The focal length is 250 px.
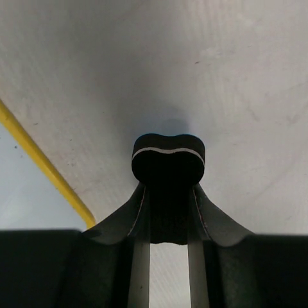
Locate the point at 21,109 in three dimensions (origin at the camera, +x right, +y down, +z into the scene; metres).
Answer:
(-0.075, -0.025, 0.148)

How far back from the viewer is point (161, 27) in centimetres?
11.6

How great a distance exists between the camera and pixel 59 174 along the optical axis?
170mm

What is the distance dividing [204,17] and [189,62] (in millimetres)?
22

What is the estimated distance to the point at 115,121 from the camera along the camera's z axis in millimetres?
150

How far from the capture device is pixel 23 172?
0.553 feet

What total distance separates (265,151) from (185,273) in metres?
0.15

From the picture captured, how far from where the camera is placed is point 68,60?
13.3 cm

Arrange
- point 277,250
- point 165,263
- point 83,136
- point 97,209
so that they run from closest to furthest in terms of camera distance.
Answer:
point 277,250 → point 83,136 → point 97,209 → point 165,263

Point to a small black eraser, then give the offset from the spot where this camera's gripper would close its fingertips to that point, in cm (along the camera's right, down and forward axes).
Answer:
(169, 157), offset (-0.2, -1.6, -1.9)

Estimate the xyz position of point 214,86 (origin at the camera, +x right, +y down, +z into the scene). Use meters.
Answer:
(0.033, -0.037, 0.136)

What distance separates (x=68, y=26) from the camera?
0.12 metres

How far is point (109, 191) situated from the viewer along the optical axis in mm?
180

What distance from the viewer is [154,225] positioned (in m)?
0.14

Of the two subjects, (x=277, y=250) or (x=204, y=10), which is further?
(x=204, y=10)

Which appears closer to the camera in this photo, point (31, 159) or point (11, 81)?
point (11, 81)

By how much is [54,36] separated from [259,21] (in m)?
0.10

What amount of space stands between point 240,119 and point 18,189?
151mm
